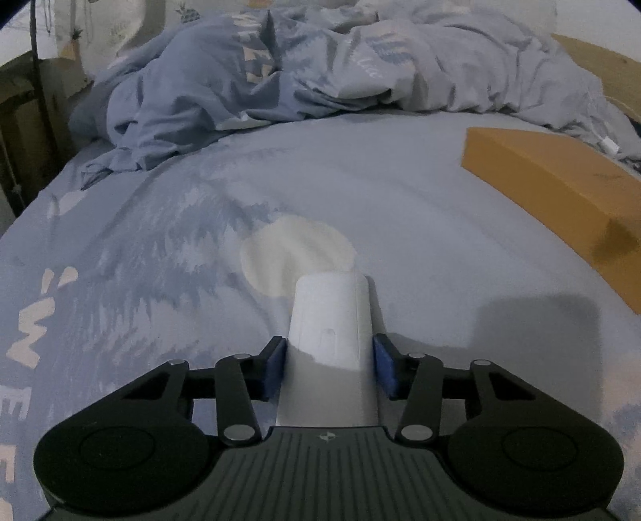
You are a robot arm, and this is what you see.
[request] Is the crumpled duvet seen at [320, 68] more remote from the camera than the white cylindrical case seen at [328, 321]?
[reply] yes
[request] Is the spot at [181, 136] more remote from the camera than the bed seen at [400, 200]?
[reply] yes
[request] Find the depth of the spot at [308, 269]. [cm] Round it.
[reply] 19
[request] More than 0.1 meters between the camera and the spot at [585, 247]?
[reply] yes
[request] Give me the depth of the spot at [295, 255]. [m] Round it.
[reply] 0.20
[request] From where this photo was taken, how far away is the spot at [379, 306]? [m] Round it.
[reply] 0.16
